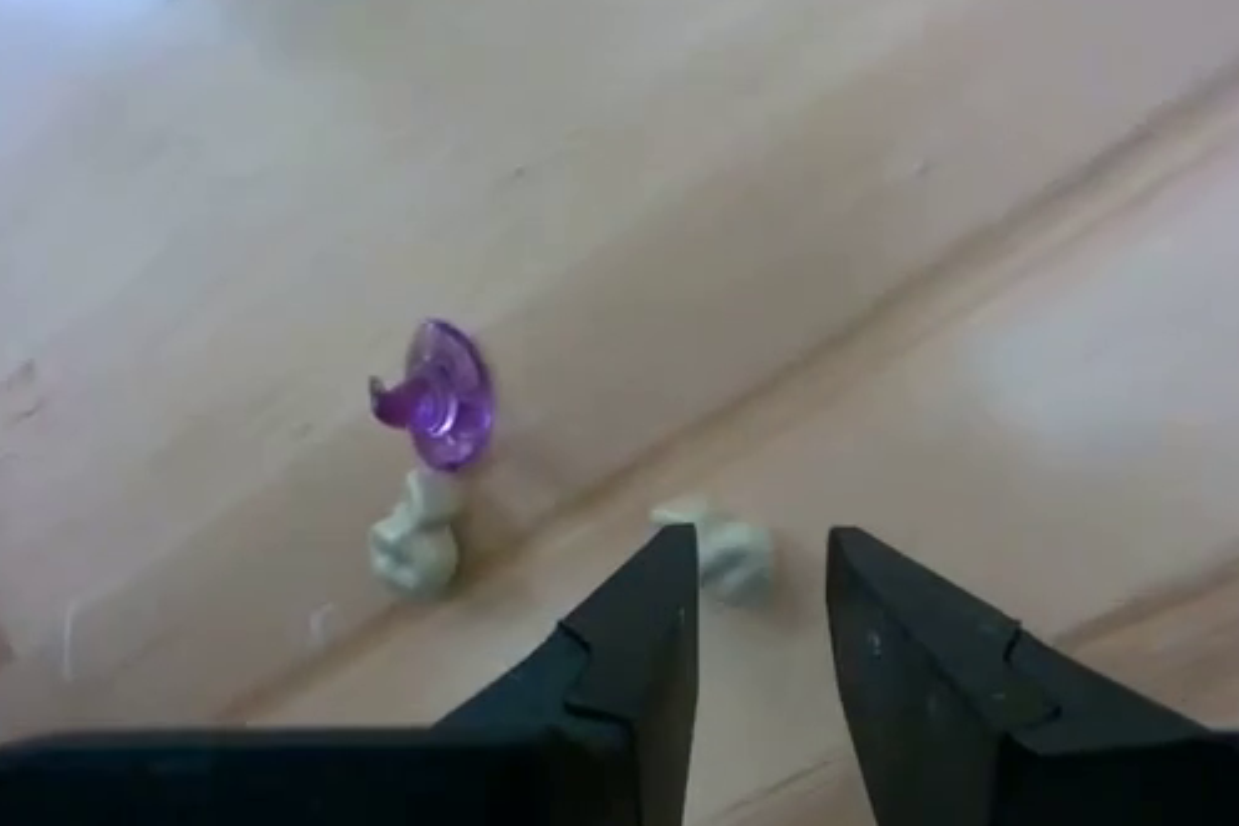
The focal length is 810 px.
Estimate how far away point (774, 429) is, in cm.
12.5
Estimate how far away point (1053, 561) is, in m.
0.12
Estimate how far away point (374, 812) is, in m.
0.04
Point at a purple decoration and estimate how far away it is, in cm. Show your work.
Pixel: (439, 404)
Edge pixels: (406, 362), (487, 439)
Apparent span = √((487 − 406)² + (439 − 362)²) = 112 px
Physical span ≈ 1.9 cm
Depth = focal length × physical span ÷ apparent span = 810 × 1.9 ÷ 112 = 13.7 cm
